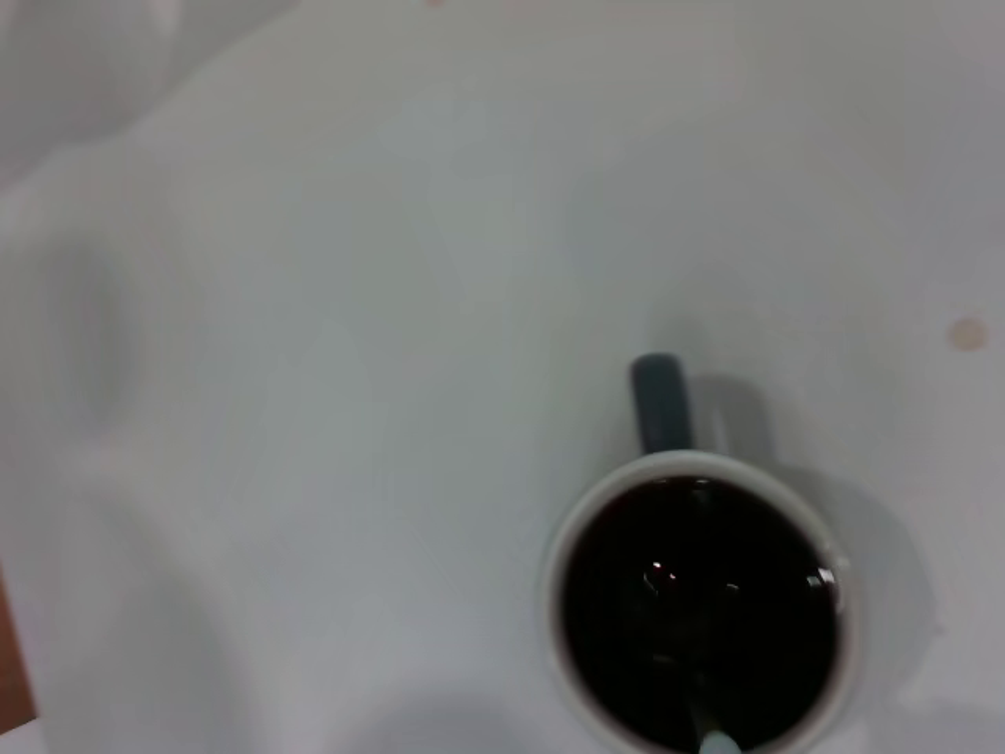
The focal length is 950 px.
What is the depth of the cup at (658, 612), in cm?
24.5
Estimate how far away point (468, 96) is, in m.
0.393
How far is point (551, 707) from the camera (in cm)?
32.7
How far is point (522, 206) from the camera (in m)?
0.376
